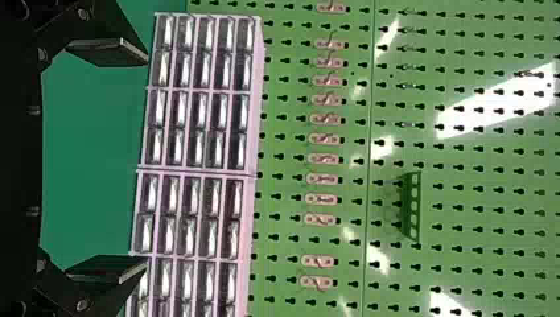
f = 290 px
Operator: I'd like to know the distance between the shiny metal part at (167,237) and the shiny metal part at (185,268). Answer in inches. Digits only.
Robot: 2.8
